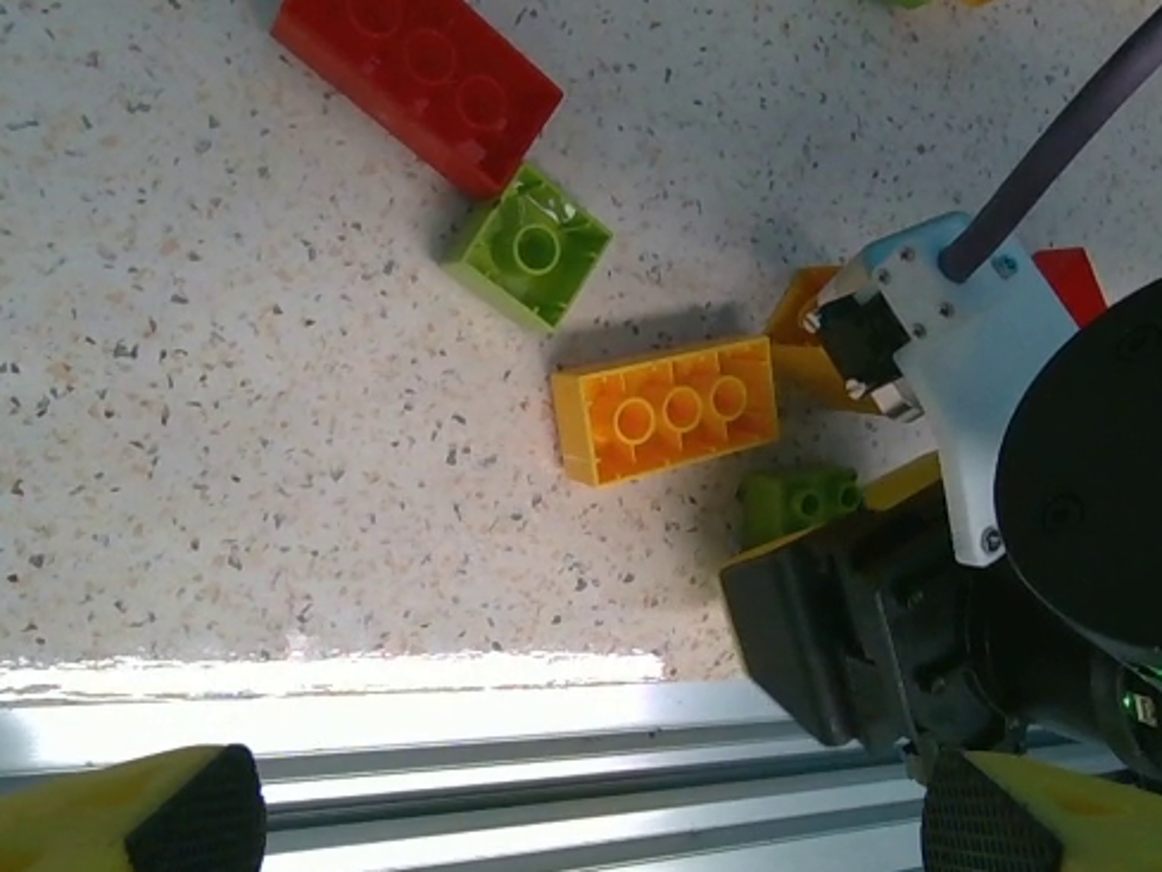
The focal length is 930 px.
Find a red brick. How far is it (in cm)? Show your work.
Location: (417, 51)
Opposite edges: (372, 117), (466, 3)
Span in the image = √((466 - 372)² + (117 - 3)²) = 148 px
Actual span ≈ 3.5 cm
Depth = focal length × actual span / span in the image = 930 × 3.5 / 148 = 22.0 cm
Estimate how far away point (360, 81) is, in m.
0.217
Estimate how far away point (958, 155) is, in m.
0.328
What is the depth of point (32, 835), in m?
0.070
